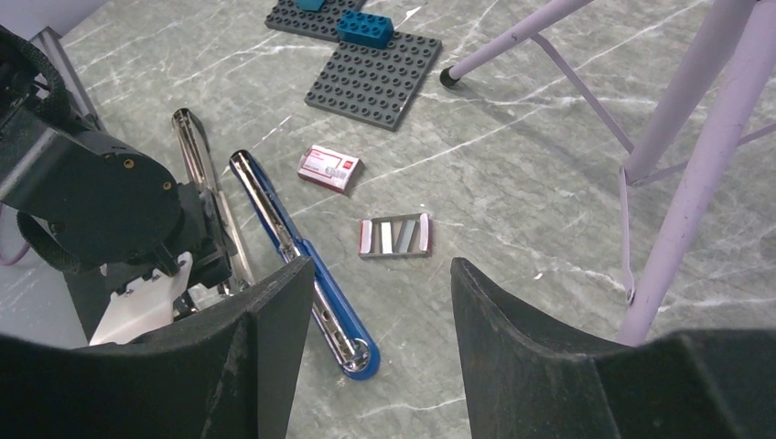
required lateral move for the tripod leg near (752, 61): Right.
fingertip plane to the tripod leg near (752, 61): 0.058 m.
